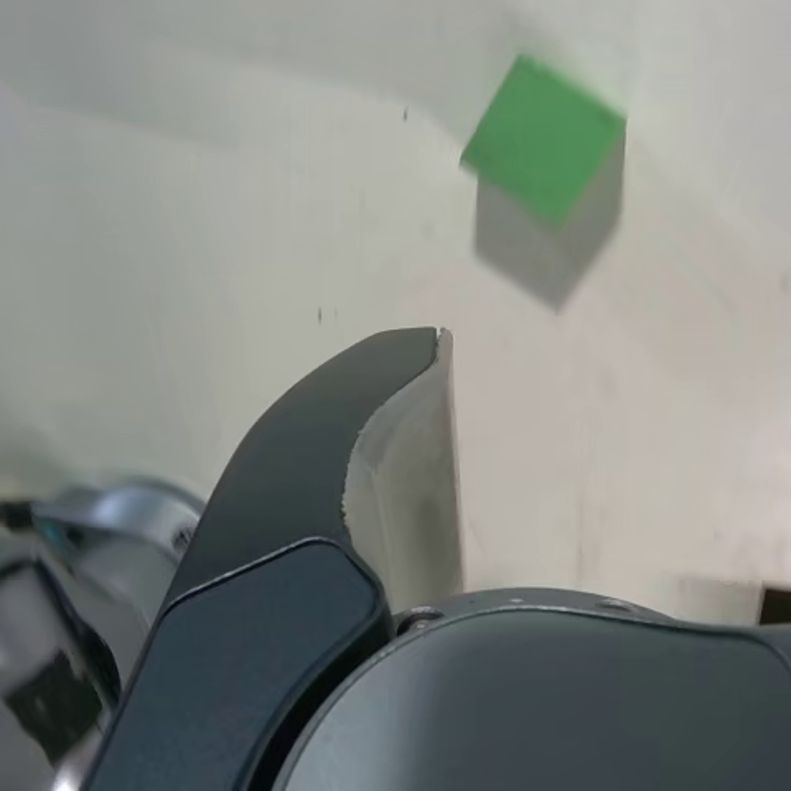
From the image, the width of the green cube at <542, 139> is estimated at 4.0 cm.
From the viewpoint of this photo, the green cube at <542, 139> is 20.6 cm away.
